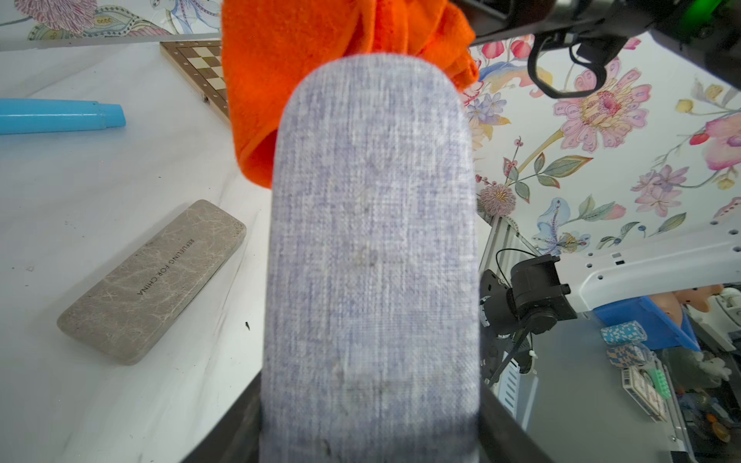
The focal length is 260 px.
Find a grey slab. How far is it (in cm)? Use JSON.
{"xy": [122, 315], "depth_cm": 22.6}
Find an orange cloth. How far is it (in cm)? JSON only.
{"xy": [281, 37], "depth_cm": 11.6}
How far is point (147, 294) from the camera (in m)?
0.242
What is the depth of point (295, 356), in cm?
6.7
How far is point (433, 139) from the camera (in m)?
0.070
